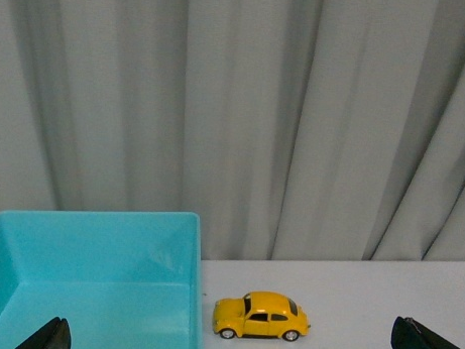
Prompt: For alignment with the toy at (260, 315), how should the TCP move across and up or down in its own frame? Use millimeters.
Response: You'd move 67 mm right and 218 mm down.

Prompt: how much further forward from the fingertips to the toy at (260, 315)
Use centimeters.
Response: Estimated 25.1 cm.

